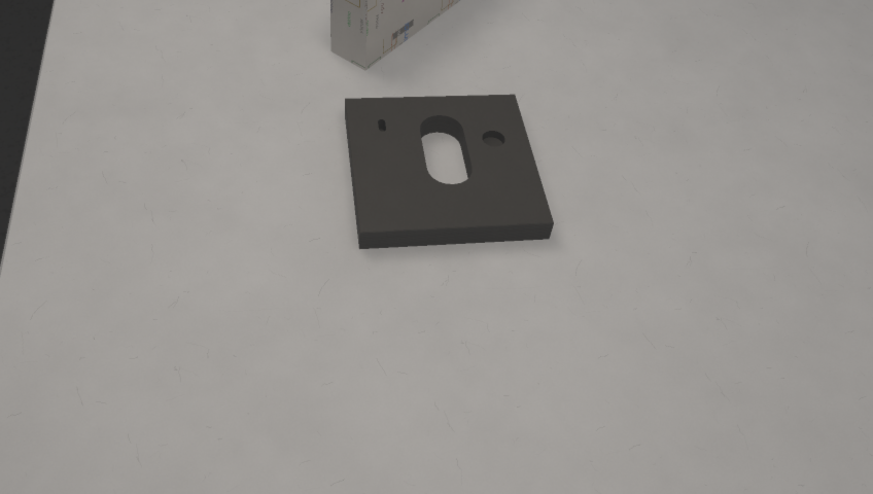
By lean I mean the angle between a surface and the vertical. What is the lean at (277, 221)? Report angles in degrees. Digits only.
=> 90
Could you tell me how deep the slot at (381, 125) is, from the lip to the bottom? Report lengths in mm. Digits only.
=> 9
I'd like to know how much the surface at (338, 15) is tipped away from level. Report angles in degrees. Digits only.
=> 90
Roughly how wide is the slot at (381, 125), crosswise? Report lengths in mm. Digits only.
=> 5
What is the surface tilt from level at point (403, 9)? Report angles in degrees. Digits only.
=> 90
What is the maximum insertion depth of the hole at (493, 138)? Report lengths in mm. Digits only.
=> 6
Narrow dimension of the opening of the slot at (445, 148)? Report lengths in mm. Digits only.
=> 30
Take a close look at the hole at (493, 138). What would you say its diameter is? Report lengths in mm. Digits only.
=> 16
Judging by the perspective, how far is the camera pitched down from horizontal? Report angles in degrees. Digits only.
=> 50
